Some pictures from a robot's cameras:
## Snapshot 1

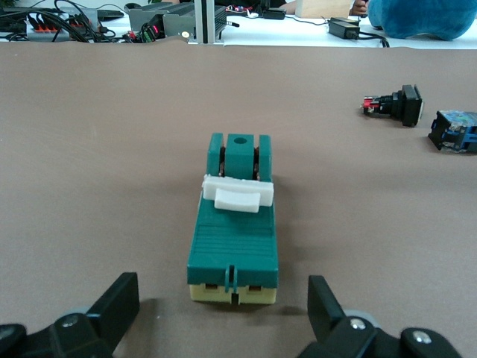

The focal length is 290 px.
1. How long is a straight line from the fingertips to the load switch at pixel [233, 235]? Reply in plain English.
The load switch at pixel [233, 235] sits 3.9 cm from the gripper's fingertips.
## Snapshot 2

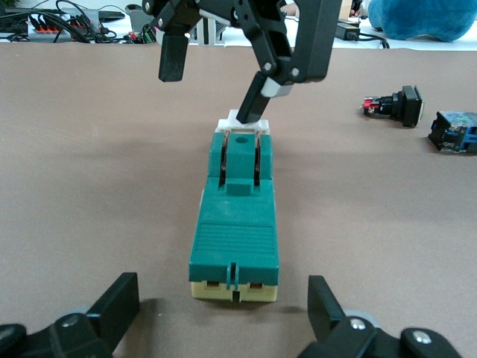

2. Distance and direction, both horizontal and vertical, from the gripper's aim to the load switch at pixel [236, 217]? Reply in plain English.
Centering the claw on the load switch at pixel [236, 217] means moving it 0.8 cm right and 4.3 cm up.
